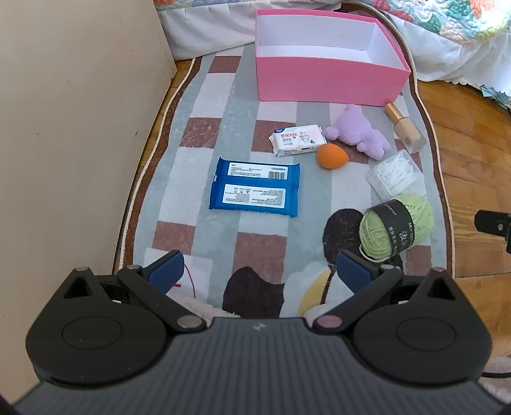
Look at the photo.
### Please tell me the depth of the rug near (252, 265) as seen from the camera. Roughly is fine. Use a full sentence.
From where the picture was taken, the rug is about 32 centimetres away.

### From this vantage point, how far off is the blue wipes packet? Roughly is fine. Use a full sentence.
The estimated depth of the blue wipes packet from the camera is 35 centimetres.

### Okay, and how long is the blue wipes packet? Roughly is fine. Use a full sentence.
Measured along its longest side, the blue wipes packet is about 13 centimetres.

